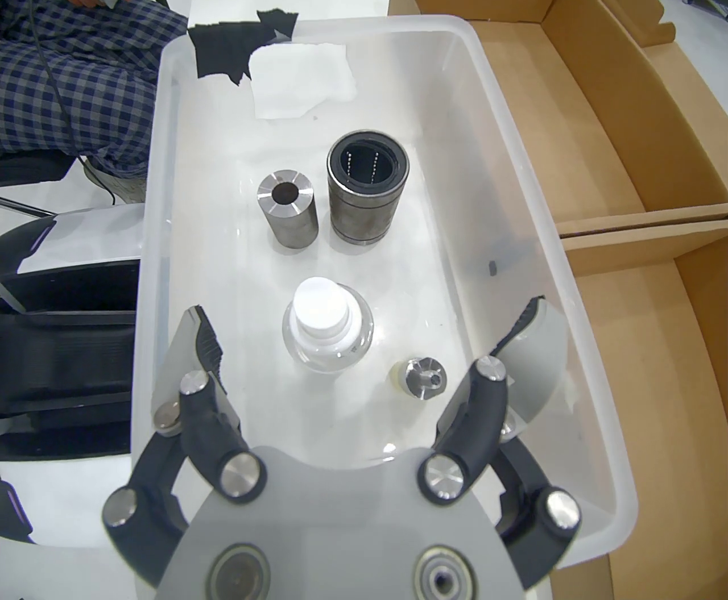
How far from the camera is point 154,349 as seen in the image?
0.111m

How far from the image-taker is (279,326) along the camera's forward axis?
211 mm

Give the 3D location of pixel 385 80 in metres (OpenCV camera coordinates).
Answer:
(0.025, -0.157, 0.198)

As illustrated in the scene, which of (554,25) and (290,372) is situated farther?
(554,25)

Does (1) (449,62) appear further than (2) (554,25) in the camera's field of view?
No

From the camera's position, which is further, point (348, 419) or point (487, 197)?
point (348, 419)

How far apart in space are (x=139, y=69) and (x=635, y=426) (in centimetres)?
80.7

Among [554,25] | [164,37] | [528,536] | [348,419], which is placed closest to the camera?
[528,536]

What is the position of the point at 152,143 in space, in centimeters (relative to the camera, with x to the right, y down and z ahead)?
(-10.3, -7.5, 13.6)

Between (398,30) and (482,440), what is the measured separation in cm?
23.0

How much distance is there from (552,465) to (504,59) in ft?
1.299

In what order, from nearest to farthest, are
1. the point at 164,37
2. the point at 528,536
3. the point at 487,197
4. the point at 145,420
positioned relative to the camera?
the point at 528,536 < the point at 145,420 < the point at 487,197 < the point at 164,37

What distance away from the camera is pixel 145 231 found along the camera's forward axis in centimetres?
12.4

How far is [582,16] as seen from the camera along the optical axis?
26.1cm

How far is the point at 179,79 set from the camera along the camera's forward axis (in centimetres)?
16.0

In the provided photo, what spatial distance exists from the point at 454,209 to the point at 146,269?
8.00 inches

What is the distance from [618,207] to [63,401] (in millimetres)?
808

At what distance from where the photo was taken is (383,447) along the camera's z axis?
7.50 inches

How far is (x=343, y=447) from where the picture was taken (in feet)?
0.624

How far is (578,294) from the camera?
11.8 cm

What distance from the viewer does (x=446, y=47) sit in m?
0.177

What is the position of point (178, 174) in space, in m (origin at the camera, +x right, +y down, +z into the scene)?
(-0.096, -0.063, 0.148)
